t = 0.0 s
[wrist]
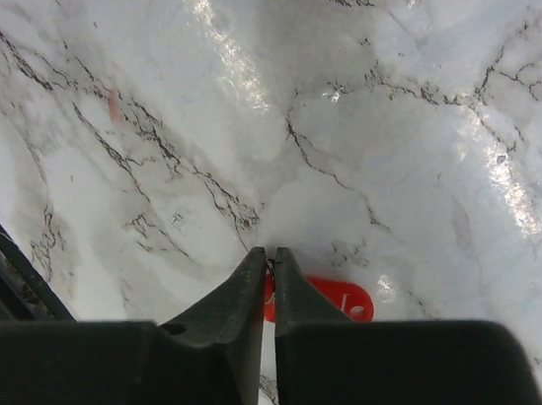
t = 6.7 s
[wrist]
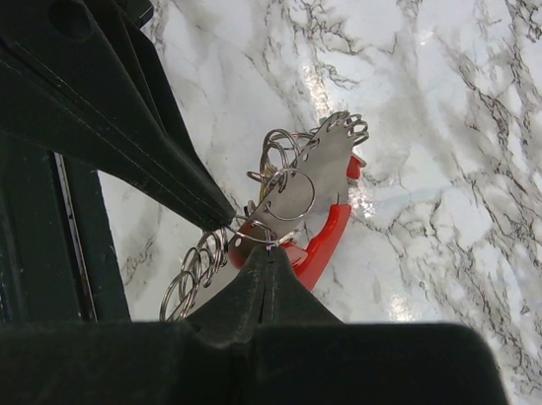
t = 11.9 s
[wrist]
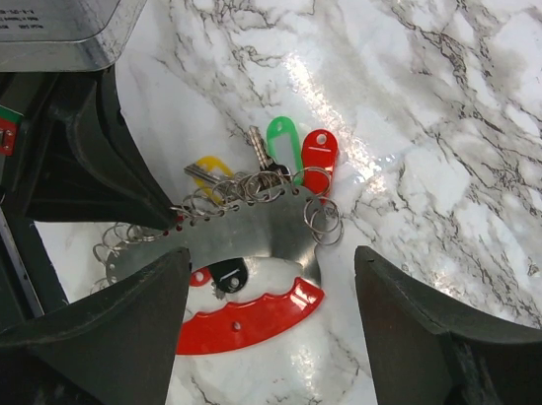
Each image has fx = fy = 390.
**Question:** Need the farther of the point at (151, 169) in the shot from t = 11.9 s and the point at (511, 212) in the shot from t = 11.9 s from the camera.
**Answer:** The point at (151, 169) in the shot from t = 11.9 s is deeper.

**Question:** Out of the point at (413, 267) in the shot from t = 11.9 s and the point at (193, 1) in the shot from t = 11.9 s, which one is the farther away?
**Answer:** That's the point at (193, 1) in the shot from t = 11.9 s.

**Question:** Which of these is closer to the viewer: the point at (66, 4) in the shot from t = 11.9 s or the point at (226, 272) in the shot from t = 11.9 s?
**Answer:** Pretty sure it's the point at (66, 4) in the shot from t = 11.9 s.

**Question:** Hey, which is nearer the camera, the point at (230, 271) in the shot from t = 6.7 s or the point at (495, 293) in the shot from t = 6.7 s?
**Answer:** The point at (230, 271) in the shot from t = 6.7 s.

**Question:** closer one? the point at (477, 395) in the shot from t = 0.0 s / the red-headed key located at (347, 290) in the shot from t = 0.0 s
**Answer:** Should be the point at (477, 395) in the shot from t = 0.0 s.

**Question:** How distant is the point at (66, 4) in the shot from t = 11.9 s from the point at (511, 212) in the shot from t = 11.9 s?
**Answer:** It comes to 23.1 cm.

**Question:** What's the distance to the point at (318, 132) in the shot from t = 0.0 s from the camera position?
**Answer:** It's about 13.4 cm away.

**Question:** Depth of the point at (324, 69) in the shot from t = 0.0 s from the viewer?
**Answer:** Its depth is about 12.6 cm.

